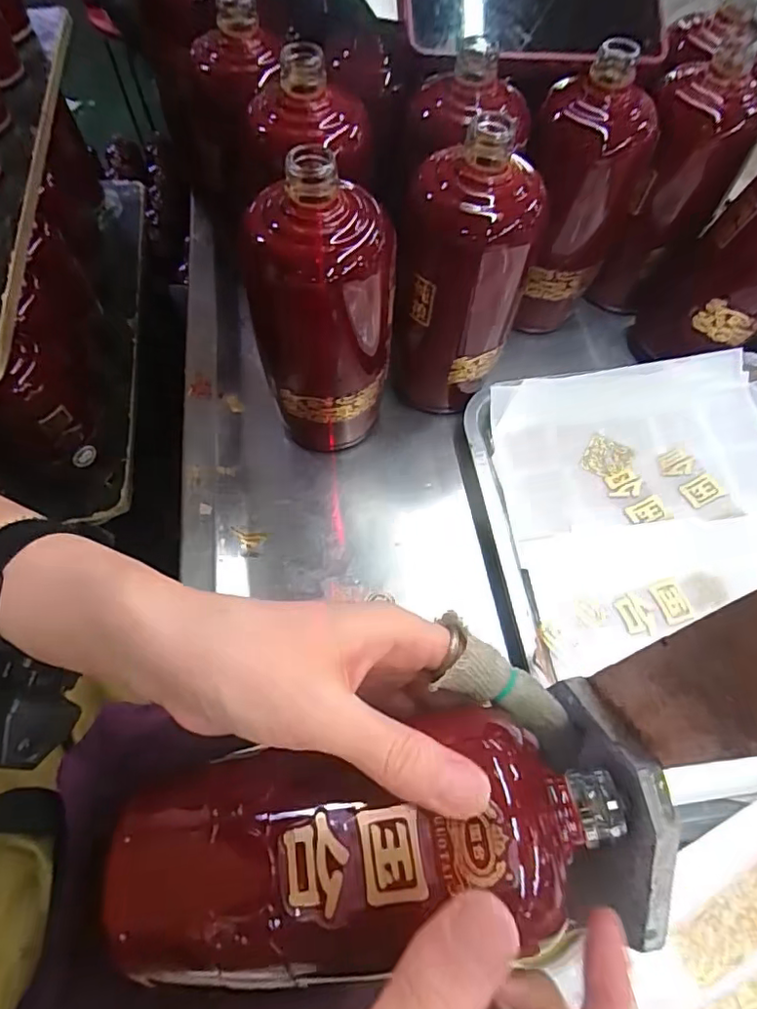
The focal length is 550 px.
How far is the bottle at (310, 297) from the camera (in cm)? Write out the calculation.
Endpoints: (317, 145), (317, 452)
Real size: about 19.1 cm
Size in pixels = 452 - 145 = 307 px
Distance = focal length * real size / size in pixels = 550 * 19.1 / 307 = 34.2 cm
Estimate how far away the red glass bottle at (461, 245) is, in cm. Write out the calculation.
Endpoints: (507, 116), (412, 407)
Real size: about 20.0 cm
Size in pixels = sqrt((507 - 412)^2 + (407 - 116)^2) = 306 px
Distance = focal length * real size / size in pixels = 550 * 20.0 / 306 = 35.9 cm
